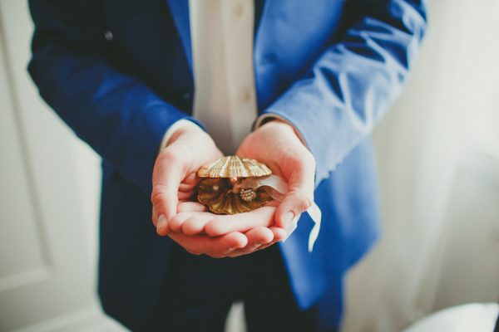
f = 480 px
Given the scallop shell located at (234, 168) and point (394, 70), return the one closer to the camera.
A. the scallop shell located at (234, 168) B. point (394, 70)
A. the scallop shell located at (234, 168)
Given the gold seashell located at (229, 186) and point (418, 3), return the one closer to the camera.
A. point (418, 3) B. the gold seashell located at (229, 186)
B. the gold seashell located at (229, 186)
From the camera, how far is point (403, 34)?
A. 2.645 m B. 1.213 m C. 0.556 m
C. 0.556 m
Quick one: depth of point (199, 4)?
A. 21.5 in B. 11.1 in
A. 21.5 in
